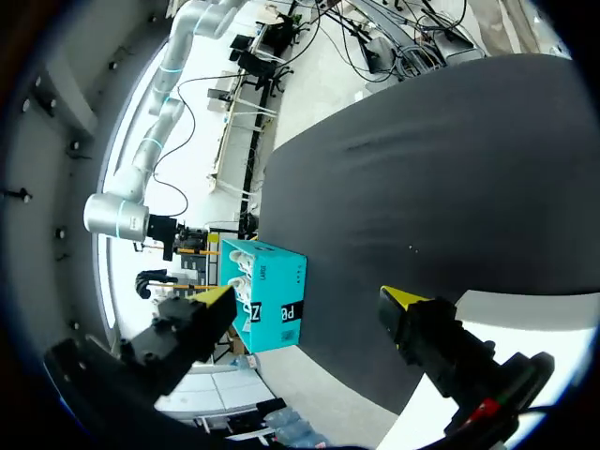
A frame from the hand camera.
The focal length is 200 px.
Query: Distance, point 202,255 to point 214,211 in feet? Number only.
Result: 2.6
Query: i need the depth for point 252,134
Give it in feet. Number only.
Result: 11.1
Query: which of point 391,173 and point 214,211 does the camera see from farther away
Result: point 214,211
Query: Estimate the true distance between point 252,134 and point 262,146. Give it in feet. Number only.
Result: 1.7
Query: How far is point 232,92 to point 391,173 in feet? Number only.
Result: 11.7
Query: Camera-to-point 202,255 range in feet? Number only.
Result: 8.4
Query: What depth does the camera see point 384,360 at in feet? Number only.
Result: 1.0
